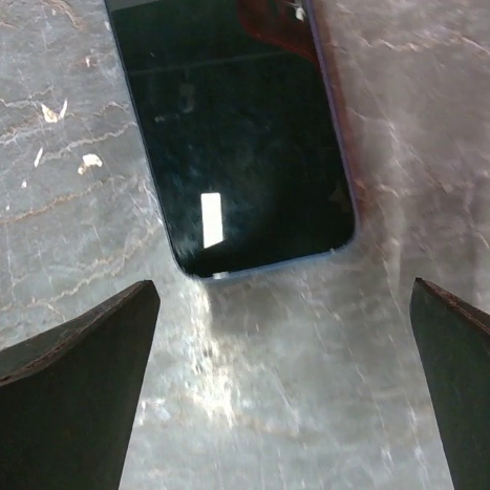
the phone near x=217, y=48 approach depth from the jaw tips	72 mm
TCP lateral offset to the phone	left: 22 mm
